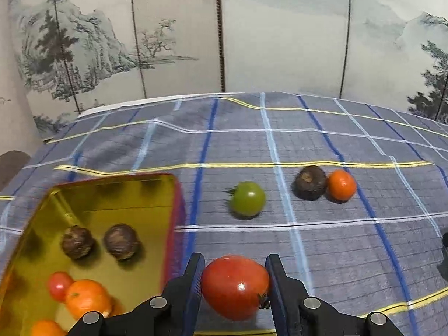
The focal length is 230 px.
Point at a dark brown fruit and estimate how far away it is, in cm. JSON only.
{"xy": [310, 182], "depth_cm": 24.6}
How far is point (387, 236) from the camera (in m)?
0.208
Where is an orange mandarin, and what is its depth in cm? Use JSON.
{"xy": [87, 298], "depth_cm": 14.0}
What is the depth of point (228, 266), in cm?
10.0
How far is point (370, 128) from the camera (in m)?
0.406
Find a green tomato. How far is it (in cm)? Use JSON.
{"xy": [248, 199], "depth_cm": 22.2}
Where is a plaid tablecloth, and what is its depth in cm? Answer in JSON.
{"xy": [343, 246], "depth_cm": 20.5}
